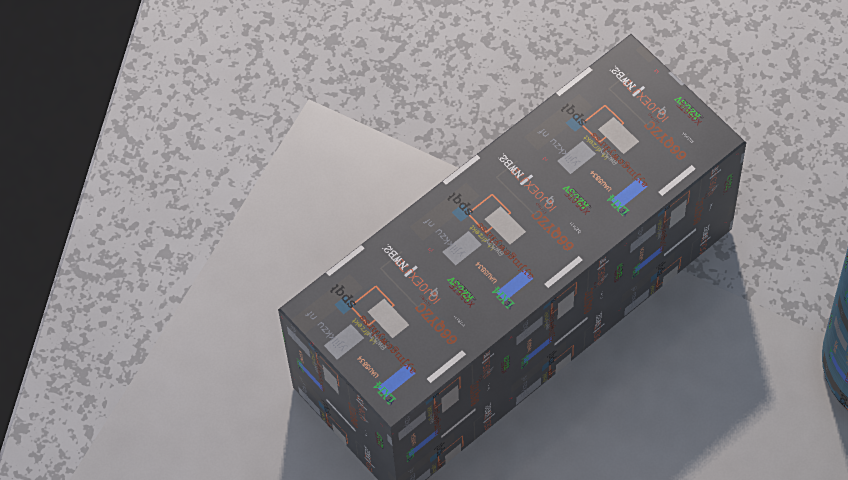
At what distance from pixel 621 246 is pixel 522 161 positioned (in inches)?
2.14

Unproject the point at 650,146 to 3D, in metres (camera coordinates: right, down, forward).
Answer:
(0.093, -0.038, 1.071)

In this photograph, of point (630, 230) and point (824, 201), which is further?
point (824, 201)

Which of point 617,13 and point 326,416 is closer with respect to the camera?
point 326,416

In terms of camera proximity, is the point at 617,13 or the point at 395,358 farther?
the point at 617,13

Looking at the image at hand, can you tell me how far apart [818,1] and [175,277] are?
1.046 feet

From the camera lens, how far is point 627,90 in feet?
3.553

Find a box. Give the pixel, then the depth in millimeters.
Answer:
[513,264], 1049 millimeters

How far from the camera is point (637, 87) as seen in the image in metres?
1.084

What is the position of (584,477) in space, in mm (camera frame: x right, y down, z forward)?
(67, 99, 1095)

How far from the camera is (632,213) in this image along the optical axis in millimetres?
1058

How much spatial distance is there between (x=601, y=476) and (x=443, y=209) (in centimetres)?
13.4

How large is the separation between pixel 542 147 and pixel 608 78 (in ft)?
0.140

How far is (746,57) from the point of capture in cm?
118.3

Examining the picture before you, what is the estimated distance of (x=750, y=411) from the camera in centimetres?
110.6

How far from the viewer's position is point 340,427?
3.578ft

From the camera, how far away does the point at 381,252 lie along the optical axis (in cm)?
105.4

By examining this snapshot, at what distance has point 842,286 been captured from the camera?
1041 mm
